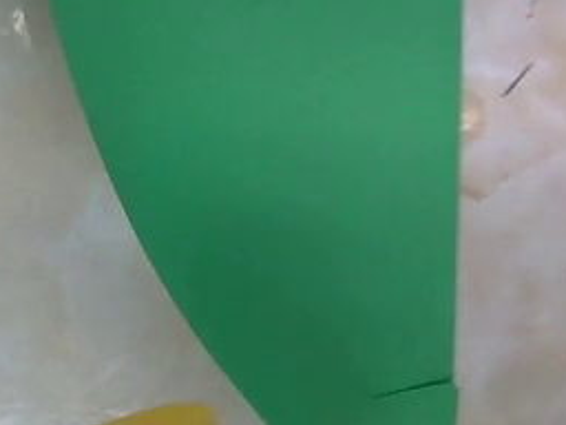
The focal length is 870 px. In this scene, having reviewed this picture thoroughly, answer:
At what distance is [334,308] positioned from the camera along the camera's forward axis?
195 millimetres

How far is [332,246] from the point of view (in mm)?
190

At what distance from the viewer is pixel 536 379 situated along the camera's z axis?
22.2 centimetres

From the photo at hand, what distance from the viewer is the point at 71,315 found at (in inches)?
6.89

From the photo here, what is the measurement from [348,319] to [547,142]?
0.064 metres

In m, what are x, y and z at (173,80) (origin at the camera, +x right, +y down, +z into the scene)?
(-0.020, -0.025, 0.168)

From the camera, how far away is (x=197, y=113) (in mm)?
172

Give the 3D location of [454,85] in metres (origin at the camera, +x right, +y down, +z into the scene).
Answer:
(0.038, -0.028, 0.191)

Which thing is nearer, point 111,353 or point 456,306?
point 111,353

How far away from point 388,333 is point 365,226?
2.7 centimetres

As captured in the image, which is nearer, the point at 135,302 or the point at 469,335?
the point at 135,302

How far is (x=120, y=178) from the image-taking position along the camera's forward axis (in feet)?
0.559

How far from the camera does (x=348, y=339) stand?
198 mm

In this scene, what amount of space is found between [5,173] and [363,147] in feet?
0.230

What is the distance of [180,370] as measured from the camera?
0.610ft

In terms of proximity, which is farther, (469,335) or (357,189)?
(469,335)

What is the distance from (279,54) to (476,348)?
8.9 centimetres

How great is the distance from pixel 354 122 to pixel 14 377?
3.20 inches

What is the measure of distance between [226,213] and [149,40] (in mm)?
38

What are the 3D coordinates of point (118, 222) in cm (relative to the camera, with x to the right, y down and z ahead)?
(-3.1, 0.2, 17.3)

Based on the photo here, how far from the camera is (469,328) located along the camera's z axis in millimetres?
210
